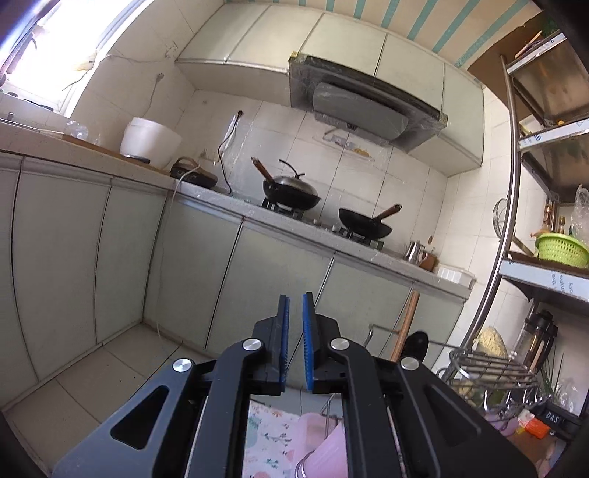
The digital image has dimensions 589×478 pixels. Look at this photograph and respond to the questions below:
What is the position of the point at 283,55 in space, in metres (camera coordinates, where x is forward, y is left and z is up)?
(0.976, 0.067, 1.076)

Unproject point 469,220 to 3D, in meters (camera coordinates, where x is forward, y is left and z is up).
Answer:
(1.074, -1.053, 0.134)

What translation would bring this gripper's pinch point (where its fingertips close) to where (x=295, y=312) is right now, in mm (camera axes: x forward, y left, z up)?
(791, 1, -258)

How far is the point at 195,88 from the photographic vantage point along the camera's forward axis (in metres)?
1.359

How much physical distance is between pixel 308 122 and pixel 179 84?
993 millimetres

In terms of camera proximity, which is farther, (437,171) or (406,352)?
(437,171)

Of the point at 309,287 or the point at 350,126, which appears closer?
the point at 309,287

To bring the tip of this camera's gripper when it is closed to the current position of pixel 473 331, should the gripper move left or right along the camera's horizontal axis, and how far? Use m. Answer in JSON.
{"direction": "right", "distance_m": 0.490}

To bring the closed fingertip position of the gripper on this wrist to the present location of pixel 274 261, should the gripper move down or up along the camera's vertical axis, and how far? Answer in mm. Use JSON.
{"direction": "down", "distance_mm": 42}

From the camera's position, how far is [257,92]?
1280mm

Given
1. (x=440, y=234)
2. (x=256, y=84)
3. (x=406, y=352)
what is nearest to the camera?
(x=406, y=352)

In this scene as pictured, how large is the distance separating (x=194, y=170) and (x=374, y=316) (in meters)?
1.080

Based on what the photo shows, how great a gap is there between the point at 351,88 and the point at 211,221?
99.9 cm

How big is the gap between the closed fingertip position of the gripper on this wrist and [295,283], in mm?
792

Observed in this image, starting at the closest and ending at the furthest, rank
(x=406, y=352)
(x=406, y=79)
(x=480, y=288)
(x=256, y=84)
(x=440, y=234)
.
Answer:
(x=406, y=352)
(x=480, y=288)
(x=406, y=79)
(x=256, y=84)
(x=440, y=234)

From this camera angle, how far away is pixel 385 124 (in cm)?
120.1

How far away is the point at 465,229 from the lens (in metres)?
1.097

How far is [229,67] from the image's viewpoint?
1021 mm

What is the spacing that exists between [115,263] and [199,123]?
4.002 ft

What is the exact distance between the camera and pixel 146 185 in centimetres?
70.8

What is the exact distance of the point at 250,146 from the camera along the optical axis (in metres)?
1.419

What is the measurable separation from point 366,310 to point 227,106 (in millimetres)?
1597

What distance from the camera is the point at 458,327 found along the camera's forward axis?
89.4 cm

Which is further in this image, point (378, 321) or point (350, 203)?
point (350, 203)

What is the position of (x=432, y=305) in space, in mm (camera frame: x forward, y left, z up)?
(913, -655, -300)

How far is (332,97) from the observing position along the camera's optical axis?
3.708 feet

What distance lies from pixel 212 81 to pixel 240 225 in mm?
1171
